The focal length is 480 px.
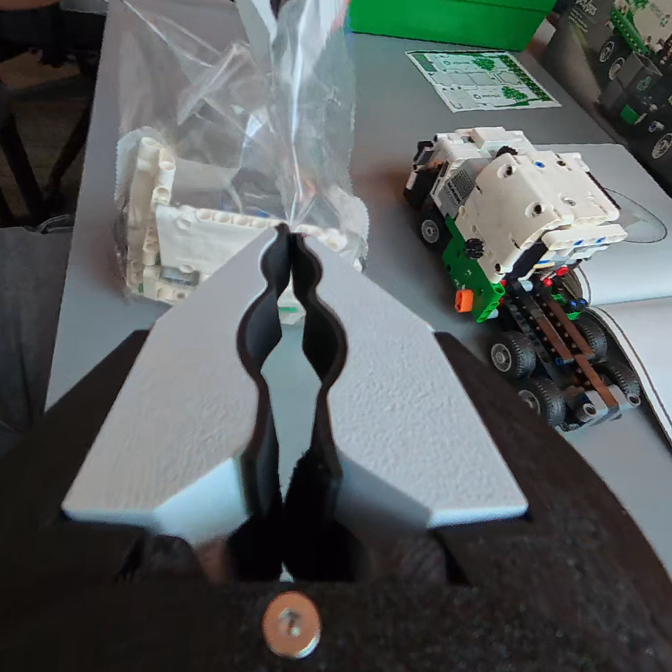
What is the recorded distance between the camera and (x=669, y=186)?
477 mm

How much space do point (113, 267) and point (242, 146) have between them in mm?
171

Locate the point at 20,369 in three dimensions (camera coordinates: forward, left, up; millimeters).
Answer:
(420, 285, -29)

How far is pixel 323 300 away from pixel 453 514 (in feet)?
0.17

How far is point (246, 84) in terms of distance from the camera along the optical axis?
0.666ft

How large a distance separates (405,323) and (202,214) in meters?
0.12

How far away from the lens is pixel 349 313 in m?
0.10

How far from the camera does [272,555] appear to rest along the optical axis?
0.24 m

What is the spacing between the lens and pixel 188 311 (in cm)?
9.9

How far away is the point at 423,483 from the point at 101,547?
0.04 meters

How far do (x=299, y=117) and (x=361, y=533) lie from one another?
127 mm

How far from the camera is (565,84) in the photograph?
0.56m

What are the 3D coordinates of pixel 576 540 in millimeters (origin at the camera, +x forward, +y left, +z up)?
(66, -30, -25)

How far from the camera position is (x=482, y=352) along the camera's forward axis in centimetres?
33.2

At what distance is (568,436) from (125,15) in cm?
55.3

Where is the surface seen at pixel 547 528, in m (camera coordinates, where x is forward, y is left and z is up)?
(0.067, -0.027, -0.024)

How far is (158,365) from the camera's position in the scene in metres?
0.09

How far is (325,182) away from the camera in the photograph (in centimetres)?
16.2
